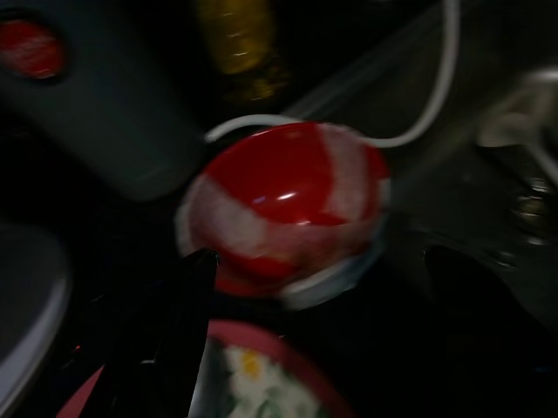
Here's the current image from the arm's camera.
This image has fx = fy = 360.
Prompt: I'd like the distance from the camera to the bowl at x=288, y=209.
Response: 26.8 centimetres

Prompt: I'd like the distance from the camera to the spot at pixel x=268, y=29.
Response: 36.1 centimetres

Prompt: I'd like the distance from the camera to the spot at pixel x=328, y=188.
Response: 25.8 centimetres

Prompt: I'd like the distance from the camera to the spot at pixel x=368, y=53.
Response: 39.9 centimetres

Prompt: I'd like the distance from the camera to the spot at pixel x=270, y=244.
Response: 25.7 centimetres

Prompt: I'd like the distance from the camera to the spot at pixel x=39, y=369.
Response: 24.6 centimetres

